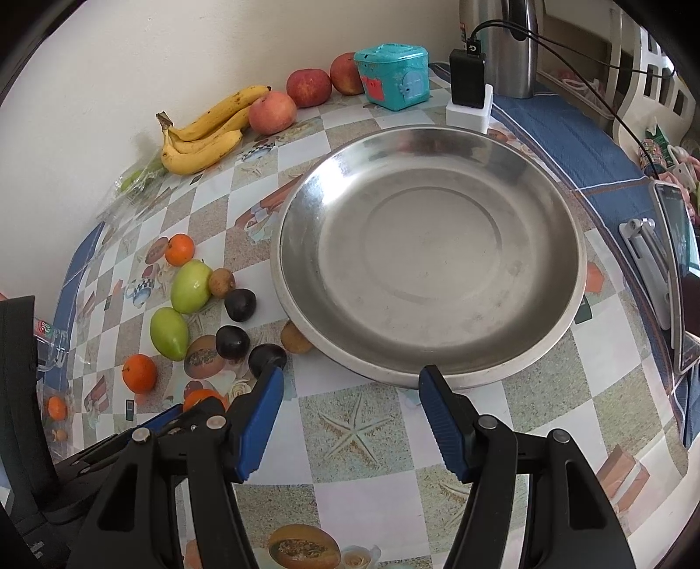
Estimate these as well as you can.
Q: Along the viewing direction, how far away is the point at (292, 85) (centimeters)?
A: 31 centimeters
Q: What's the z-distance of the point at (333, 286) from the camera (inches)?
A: 8 inches
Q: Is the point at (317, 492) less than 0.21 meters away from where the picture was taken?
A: yep
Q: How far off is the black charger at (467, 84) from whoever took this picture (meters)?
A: 0.19 meters
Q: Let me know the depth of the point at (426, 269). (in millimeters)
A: 186 millimeters
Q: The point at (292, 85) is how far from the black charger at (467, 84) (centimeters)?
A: 27 centimeters
